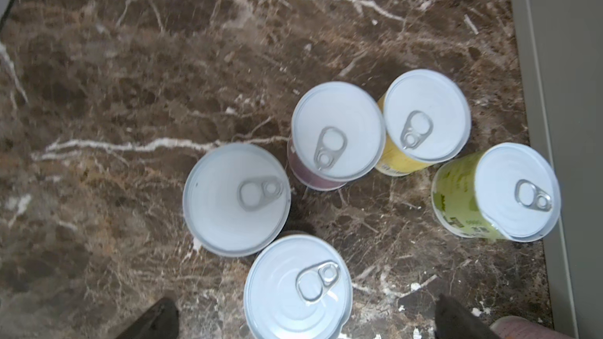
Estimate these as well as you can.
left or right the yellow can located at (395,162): right
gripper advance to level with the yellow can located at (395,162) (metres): 0.143
